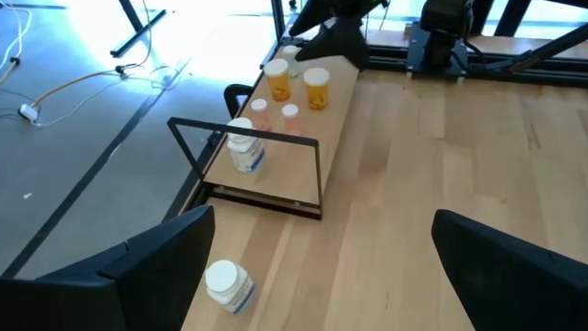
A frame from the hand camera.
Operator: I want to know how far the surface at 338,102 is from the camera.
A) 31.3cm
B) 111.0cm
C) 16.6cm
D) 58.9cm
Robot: D
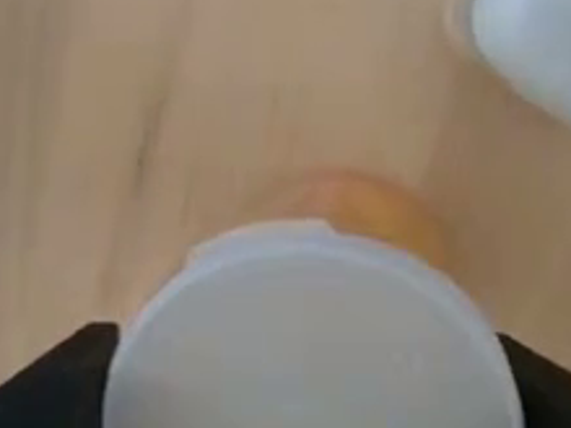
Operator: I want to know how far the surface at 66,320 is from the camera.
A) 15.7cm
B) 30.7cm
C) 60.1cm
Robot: A
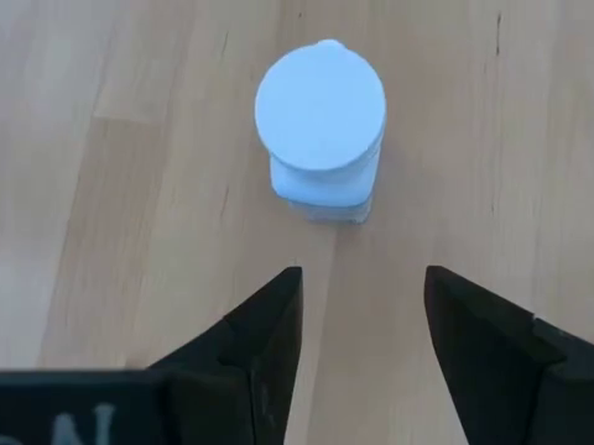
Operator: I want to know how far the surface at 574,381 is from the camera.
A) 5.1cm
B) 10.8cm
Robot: A
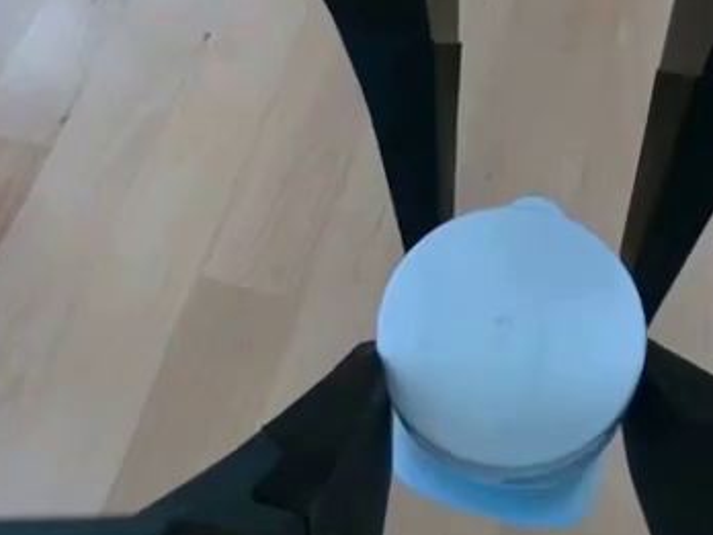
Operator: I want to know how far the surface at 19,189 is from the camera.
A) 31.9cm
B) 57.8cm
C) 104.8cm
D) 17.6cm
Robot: A
